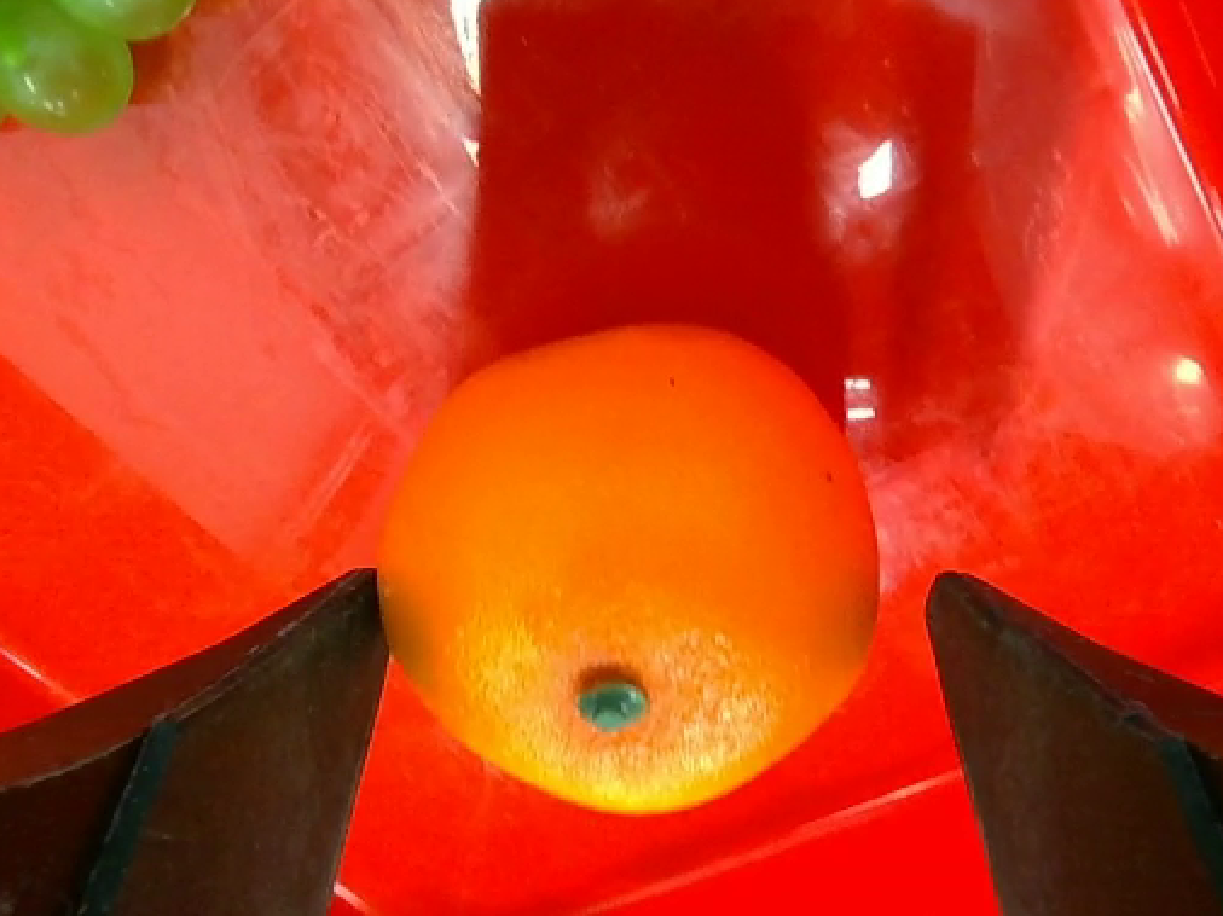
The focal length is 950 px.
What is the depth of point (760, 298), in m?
0.15
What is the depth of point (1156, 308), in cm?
14.9
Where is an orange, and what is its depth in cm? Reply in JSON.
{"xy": [629, 554], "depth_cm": 12.0}
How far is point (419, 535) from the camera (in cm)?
13.1
